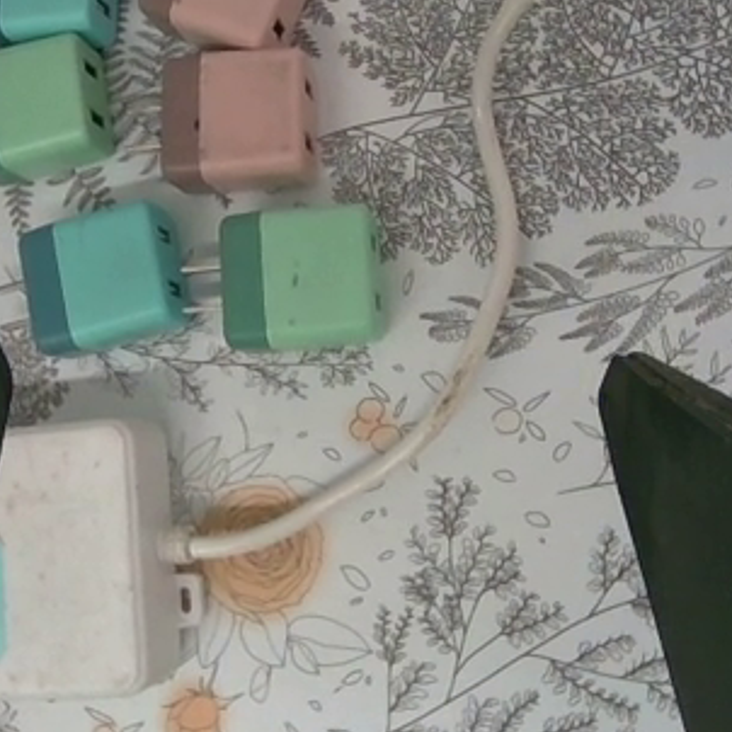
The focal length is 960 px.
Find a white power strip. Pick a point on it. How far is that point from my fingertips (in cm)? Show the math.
Where the fingertips would meet: at (301, 371), depth ≈ 14.9 cm
White power strip: at (73, 604), depth ≈ 27.4 cm
Forward = object depth - fingertip depth = 27.4 - 14.9 = 12.5 cm
Right of the fingertips ≈ -6.7 cm
Down from the fingertips ≈ 8.4 cm
Straight-line distance = √(forward² + right² + down²) = √(12.5² + (-6.7)² + 8.4²) = 16.5 cm
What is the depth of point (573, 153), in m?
0.292
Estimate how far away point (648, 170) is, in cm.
28.6
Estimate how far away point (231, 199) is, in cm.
31.6
